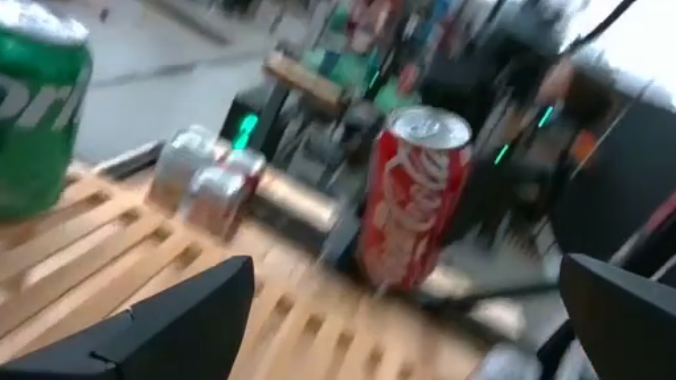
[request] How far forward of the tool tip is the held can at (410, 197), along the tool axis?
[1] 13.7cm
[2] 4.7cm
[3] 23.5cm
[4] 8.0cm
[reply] 1
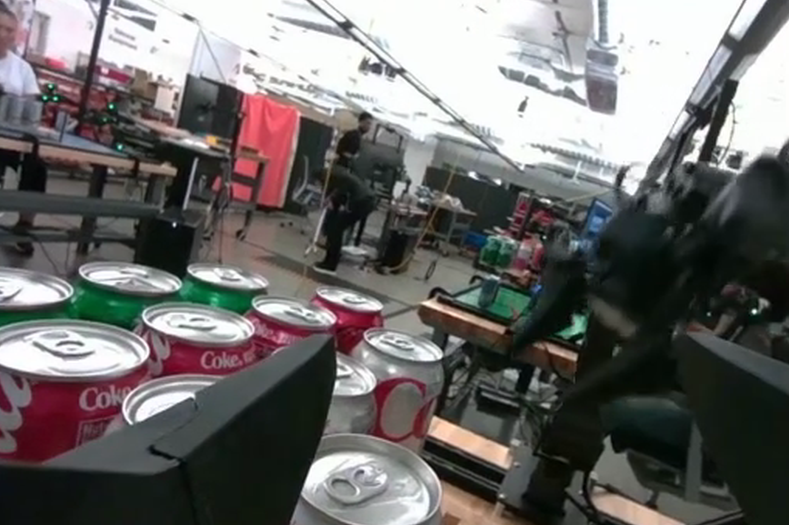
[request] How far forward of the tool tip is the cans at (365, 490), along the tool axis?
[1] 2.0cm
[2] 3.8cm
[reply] 2
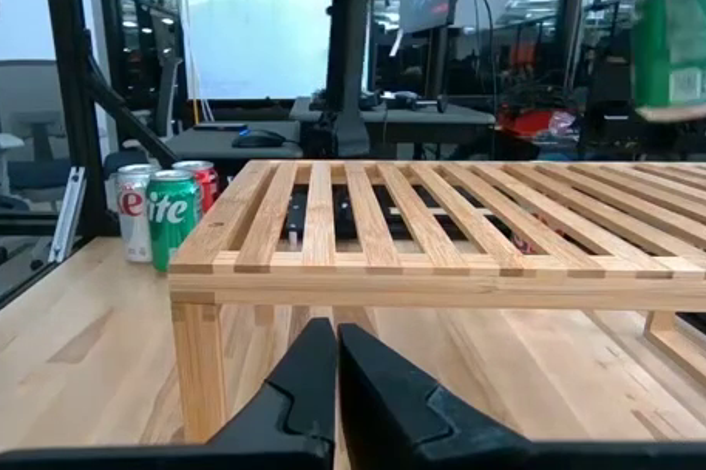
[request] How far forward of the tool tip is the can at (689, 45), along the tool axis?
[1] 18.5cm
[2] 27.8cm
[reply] 2
